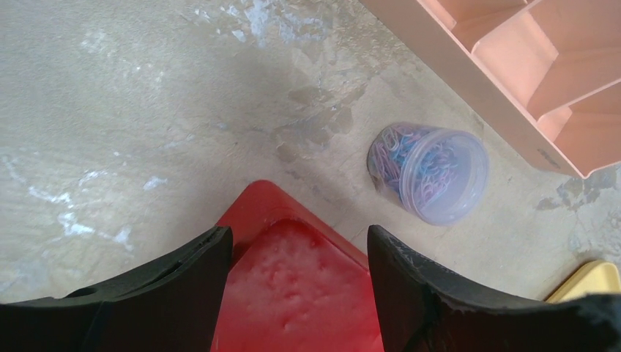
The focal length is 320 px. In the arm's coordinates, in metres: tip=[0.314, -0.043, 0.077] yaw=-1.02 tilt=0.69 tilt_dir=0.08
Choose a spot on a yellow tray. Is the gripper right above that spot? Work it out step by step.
Yellow tray: at (594, 279)
Going straight down, the gripper lands at: (298, 232)
Error right in the picture ≈ 0.374 m
Error up in the picture ≈ -0.135 m
Picture right, in the arm's axes = (cos(yaw), sin(yaw)) = (cos(-1.02), sin(-1.02)) = (0.523, -0.852)
Picture up, in the arm's axes = (-sin(yaw), cos(yaw)) = (0.852, 0.523)
Move = error right × picture right + error up × picture up = 0.374 × (0.523, -0.852) + (-0.135) × (0.852, 0.523) = (0.081, -0.389) m
Goal = tip + move = (0.314, -0.043) + (0.081, -0.389) = (0.395, -0.432) m
Length of the move = √(0.081² + (-0.389)²) = 0.397 m
Lined up (within 0.02 m)? 0.397 ≥ 0.02, so no
